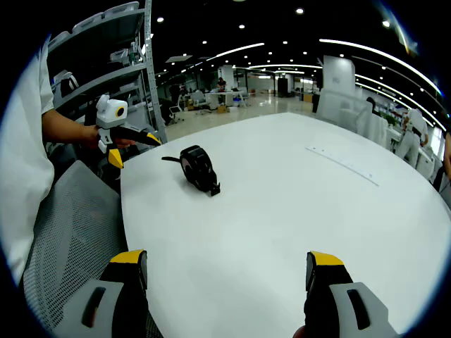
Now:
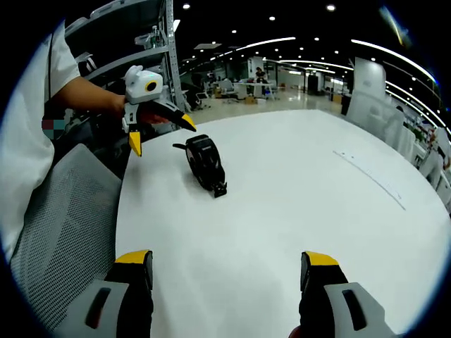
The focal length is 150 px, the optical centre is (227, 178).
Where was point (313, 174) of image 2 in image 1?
[289, 167]
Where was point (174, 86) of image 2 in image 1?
[152, 101]
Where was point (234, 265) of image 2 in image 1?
[240, 242]
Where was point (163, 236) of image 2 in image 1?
[175, 231]
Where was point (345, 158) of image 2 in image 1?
[316, 151]
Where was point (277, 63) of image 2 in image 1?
[246, 69]
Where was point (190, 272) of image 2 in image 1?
[206, 254]
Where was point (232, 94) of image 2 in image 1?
[204, 105]
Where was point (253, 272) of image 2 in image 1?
[257, 244]
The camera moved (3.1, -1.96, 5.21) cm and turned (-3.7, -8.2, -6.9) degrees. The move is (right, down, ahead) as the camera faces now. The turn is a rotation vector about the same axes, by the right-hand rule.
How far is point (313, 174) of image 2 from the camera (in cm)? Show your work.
In image 1: (289, 167)
Lens distortion: too large to triangulate
Depth by eye ≈ 27.3 cm
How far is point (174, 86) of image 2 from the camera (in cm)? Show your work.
In image 1: (152, 101)
Lens distortion: too large to triangulate
Depth by eye ≈ 88.1 cm
